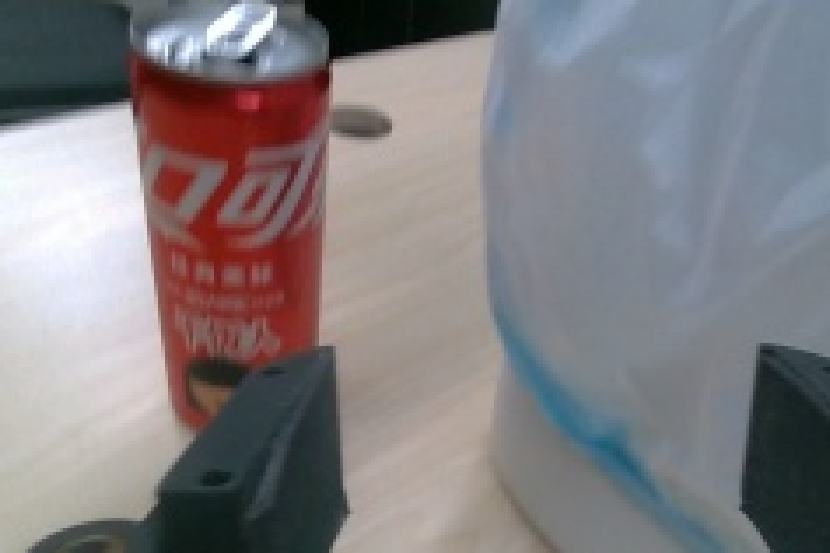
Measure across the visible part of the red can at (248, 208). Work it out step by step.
Physical size ≈ 5.2 cm
Opposite edges: (147, 214), (322, 205)
Size in pixels = √((322 - 147)² + (214 - 205)²) = 175 px
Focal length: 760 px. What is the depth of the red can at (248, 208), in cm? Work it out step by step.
Depth = focal length × physical size / size in pixels = 760 × 5.2 / 175 = 22.6 cm
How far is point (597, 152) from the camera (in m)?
0.16
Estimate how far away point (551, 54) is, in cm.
15.6
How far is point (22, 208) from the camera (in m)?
0.38
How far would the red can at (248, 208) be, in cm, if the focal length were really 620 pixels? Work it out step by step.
Depth = focal length × physical size / size in pixels = 620 × 5.2 / 175 = 18.4 cm
